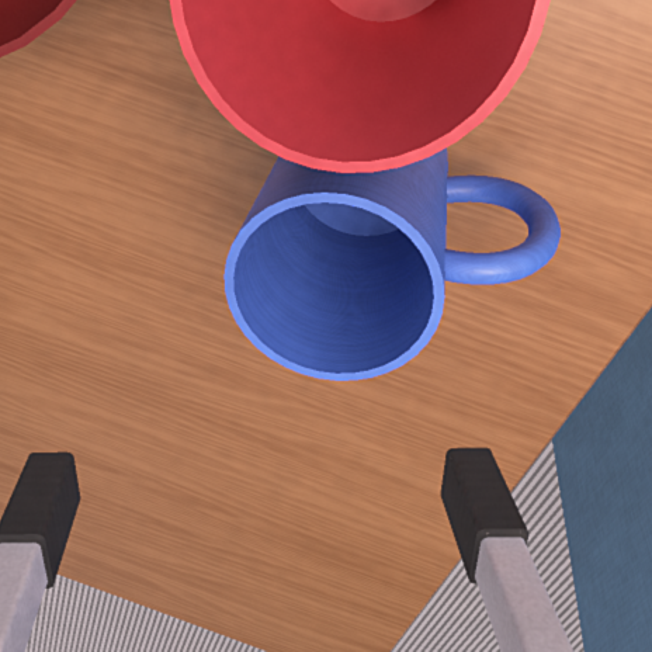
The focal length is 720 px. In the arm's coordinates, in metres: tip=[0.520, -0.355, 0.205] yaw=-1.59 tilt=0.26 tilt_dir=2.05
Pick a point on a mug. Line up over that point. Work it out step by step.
Mug: at (361, 266)
Going straight down, the gripper lands at: (357, 150)
Error right in the picture ≈ 0.008 m
Error up in the picture ≈ -0.039 m
Picture right, in the arm's axes = (cos(yaw), sin(yaw)) = (cos(-1.59), sin(-1.59)) = (-0.019, -1.000)
Picture up, in the arm's axes = (-sin(yaw), cos(yaw)) = (1.000, -0.019)
Move = error right * picture right + error up * picture up = 0.008 * (-0.019, -1.000) + (-0.039) * (1.000, -0.019) = (-0.039, -0.007) m
Target = tip + move = (0.520, -0.355) + (-0.039, -0.007) = (0.481, -0.362) m
Length of the move = sqrt((-0.039)^2 + (-0.007)^2) = 0.040 m
Lined up already (within 0.02 m)? 0.040 >= 0.02, so no
